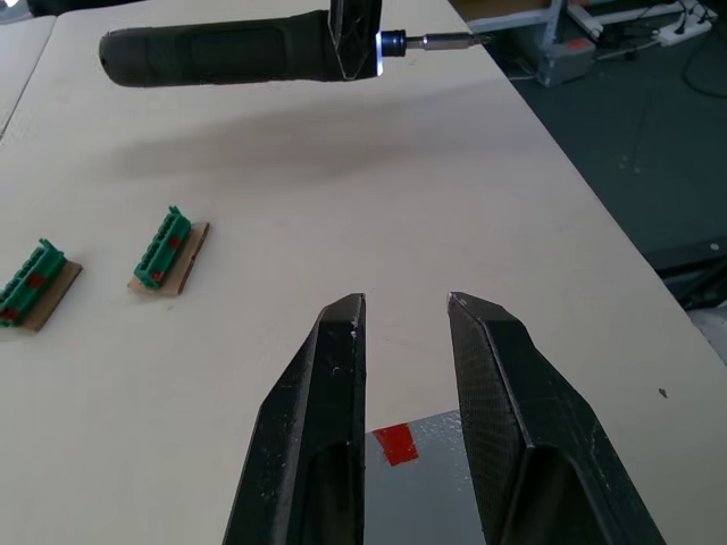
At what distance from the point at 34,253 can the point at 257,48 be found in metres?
0.17

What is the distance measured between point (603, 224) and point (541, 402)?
0.22 metres

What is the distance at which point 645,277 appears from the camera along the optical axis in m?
0.22

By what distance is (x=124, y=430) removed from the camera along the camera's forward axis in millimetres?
201

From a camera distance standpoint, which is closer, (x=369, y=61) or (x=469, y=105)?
(x=369, y=61)

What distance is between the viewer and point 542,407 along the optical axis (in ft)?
0.20

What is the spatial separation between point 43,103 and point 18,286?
24.0 cm

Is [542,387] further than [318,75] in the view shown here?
No

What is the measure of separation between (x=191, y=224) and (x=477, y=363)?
0.742ft

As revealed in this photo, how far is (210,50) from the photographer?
0.838 ft

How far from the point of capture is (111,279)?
256mm

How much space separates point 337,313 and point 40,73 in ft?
1.64

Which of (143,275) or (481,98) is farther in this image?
(481,98)

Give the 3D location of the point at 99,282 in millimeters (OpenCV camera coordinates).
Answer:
(-151, 5, 255)

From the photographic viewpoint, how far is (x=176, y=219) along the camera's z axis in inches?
9.82

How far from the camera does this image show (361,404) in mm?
66

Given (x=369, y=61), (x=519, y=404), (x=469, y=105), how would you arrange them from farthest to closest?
(x=469, y=105) → (x=369, y=61) → (x=519, y=404)

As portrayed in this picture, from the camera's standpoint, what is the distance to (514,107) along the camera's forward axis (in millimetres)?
314

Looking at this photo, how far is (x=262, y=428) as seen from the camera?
0.208ft

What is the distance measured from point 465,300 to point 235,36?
229 mm

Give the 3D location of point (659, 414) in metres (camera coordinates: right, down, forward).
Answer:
(0.122, 0.059, 0.183)

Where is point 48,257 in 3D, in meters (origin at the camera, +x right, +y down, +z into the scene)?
(-0.173, -0.009, 0.244)

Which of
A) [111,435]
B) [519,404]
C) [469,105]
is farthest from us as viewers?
[469,105]
